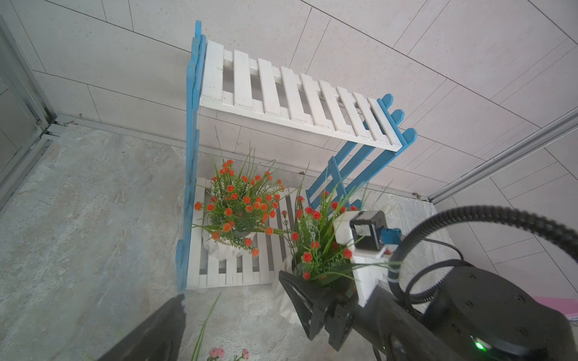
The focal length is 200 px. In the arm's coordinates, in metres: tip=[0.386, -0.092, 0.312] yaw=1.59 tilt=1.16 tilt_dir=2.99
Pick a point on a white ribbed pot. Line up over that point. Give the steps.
White ribbed pot: at (284, 305)
Going straight down, the gripper lands at: (212, 336)
Error right in the image ≈ 0.117 m
Error up in the image ≈ 0.047 m
Image right, in the arm's axes = (cos(yaw), sin(yaw)) = (cos(1.59), sin(1.59)) = (-0.019, 1.000)
Image up, in the arm's axes = (-sin(yaw), cos(yaw)) = (-1.000, -0.019)
Move = error right × image right + error up × image up = 0.117 × (-0.019, 1.000) + 0.047 × (-1.000, -0.019) = (-0.049, 0.116) m
Target = tip + move = (0.386, -0.092) + (-0.049, 0.116) = (0.337, 0.024) m
Distance to move = √((-0.049)² + 0.116²) = 0.126 m
Lined up already (within 0.02 m)? 0.126 ≥ 0.02, so no
